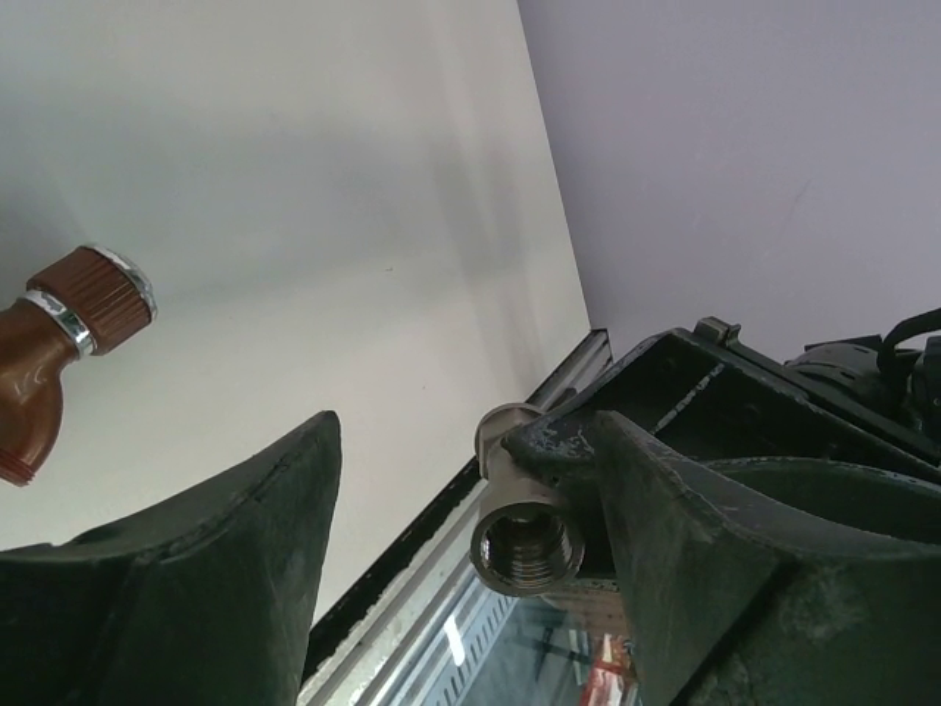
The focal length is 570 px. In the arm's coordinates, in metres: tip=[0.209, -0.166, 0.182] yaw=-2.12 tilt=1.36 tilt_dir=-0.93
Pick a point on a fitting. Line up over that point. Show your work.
Fitting: at (527, 544)
Where the gripper would land: (103, 458)
Error right in the image ≈ 0.005 m
Error up in the image ≈ -0.030 m
Image right, in the arm's axes = (cos(yaw), sin(yaw)) = (cos(-2.12), sin(-2.12)) = (-0.522, -0.853)
Image up, in the arm's axes = (-sin(yaw), cos(yaw)) = (0.853, -0.522)
Move = error right × image right + error up × image up = 0.005 × (-0.522, -0.853) + (-0.030) × (0.853, -0.522) = (-0.028, 0.011) m
New position = tip + move = (0.209, -0.166) + (-0.028, 0.011) = (0.181, -0.155) m
Length of the move = √((-0.028)² + 0.011²) = 0.030 m
Lined up before the move (within 0.02 m)? 0.030 ≥ 0.02, so no
